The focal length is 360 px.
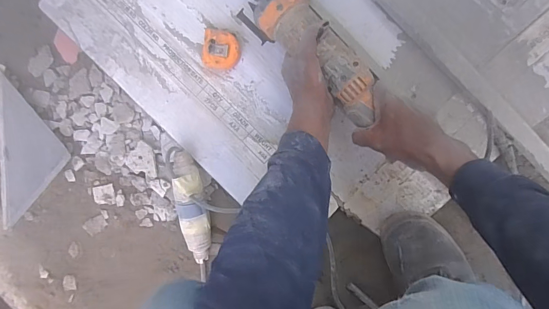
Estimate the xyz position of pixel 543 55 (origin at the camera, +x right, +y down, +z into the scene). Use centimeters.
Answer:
(36.9, -13.6, 49.7)

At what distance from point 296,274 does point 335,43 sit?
1.022 ft

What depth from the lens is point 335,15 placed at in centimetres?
57.2

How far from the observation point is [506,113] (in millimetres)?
535

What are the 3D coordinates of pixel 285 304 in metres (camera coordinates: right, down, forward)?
(0.008, 0.113, 0.273)

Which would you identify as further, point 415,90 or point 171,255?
point 171,255

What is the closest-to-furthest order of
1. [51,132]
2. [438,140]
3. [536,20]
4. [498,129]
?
1. [438,140]
2. [536,20]
3. [498,129]
4. [51,132]

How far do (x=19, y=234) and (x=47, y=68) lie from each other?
31.3 cm

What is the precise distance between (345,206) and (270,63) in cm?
26.3

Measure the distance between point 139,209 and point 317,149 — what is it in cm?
39.2

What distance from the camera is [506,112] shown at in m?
0.535

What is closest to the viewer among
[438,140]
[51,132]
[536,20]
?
[438,140]

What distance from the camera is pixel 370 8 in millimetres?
570

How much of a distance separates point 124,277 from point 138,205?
15.0 centimetres

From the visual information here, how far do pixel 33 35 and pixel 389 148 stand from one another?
0.632 metres

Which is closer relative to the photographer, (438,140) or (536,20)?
(438,140)

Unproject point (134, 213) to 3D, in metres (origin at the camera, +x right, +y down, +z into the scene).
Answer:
(-0.254, 0.107, 0.655)

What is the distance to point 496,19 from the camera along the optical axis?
0.508 m

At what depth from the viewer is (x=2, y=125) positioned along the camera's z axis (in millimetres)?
655

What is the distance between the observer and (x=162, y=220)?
0.645 m

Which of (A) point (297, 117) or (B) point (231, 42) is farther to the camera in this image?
(B) point (231, 42)

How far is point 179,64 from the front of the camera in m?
0.584

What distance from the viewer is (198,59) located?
0.581 meters
